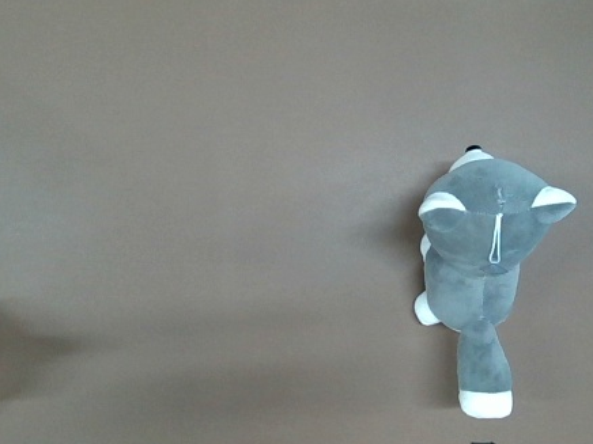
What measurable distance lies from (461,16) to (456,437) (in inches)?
19.64

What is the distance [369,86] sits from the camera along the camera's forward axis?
0.620 m

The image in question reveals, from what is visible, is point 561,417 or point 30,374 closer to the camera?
point 561,417

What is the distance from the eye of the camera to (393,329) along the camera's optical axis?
1.995 feet

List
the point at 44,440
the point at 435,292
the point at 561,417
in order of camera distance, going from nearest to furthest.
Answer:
the point at 435,292, the point at 561,417, the point at 44,440

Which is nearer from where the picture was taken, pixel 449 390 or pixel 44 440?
pixel 449 390

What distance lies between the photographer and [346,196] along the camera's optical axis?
0.619m

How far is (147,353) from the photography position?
63.3 cm

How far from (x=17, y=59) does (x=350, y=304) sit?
18.99 inches

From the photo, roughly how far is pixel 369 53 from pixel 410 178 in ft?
0.501

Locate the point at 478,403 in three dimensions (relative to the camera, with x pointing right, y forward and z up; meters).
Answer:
(0.179, 0.492, -0.180)

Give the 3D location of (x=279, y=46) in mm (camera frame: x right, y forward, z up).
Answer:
(-18, 631, 203)

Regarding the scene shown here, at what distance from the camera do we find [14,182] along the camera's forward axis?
2.144ft

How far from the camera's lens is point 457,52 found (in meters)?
0.612

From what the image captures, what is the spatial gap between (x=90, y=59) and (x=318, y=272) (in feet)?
1.193

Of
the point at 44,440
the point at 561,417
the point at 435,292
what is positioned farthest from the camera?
the point at 44,440

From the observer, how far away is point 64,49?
0.654 meters

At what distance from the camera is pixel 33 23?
25.92 inches

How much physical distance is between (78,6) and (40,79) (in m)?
0.096

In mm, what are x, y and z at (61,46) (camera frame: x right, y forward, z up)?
(-270, 654, 202)

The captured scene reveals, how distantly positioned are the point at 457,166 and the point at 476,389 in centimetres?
22.0

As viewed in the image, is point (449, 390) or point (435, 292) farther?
point (449, 390)

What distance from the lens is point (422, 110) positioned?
614 millimetres
